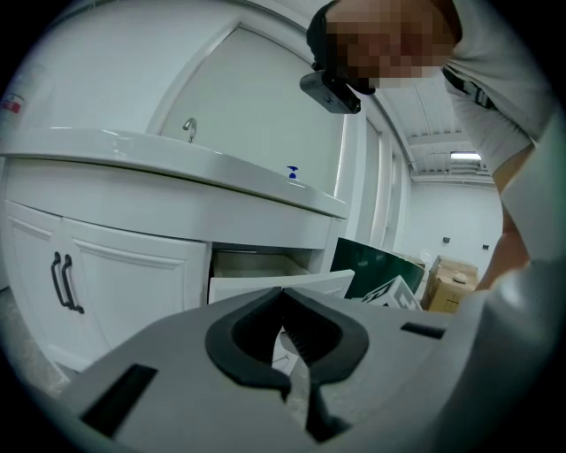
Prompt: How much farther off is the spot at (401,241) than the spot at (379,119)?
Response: 75.9 cm

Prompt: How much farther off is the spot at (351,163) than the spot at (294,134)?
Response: 28.0 cm

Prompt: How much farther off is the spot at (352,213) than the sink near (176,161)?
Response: 111.5 cm

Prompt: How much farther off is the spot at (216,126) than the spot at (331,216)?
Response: 33.0 cm

